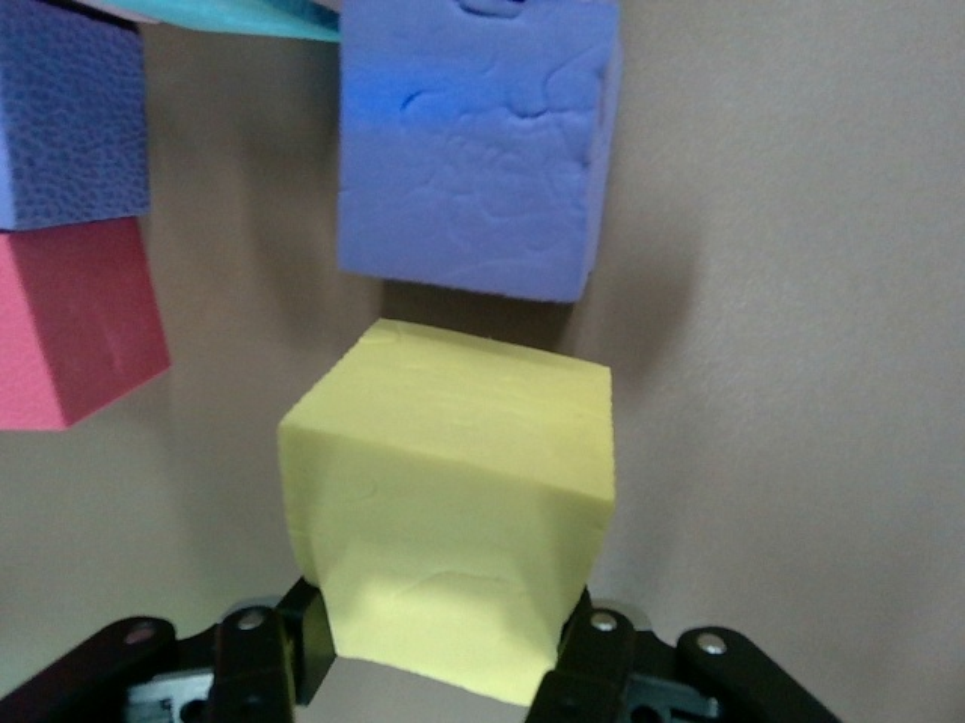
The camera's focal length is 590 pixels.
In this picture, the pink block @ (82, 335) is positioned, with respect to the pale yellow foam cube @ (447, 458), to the left.
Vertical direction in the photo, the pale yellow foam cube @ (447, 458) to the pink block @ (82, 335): up.
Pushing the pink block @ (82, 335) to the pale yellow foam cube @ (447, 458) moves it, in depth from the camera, closer
